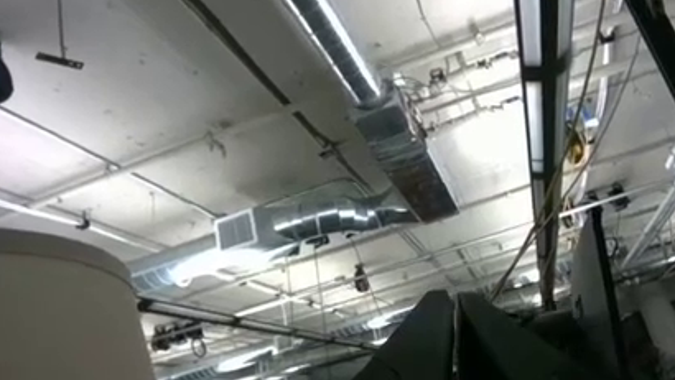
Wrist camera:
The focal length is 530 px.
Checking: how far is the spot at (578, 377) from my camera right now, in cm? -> about 6.4cm
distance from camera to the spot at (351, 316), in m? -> about 4.857m
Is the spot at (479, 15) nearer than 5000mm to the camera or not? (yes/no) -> yes
